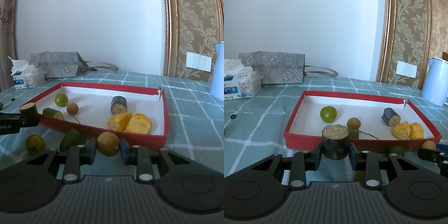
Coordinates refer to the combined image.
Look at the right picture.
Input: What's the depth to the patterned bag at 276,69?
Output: 45 cm
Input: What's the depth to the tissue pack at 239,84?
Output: 31 cm
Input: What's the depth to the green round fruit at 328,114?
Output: 26 cm
